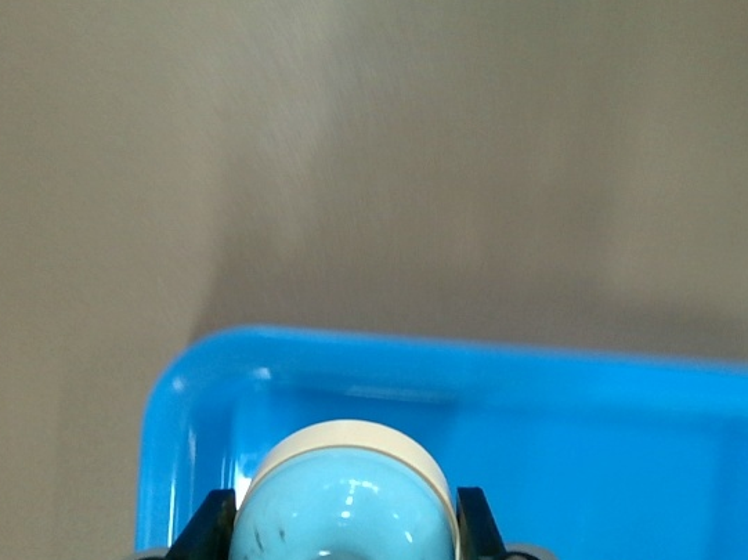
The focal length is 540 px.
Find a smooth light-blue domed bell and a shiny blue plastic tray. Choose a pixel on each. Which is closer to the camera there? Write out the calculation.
Smooth light-blue domed bell: at (344, 534), depth: about 12.3 cm
Shiny blue plastic tray: at (599, 396), depth: about 18.1 cm
Compare the depths: 12.3 < 18.1
Closer to the camera: smooth light-blue domed bell
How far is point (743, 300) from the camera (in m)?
0.215
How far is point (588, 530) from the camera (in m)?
0.215
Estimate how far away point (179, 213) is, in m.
0.196
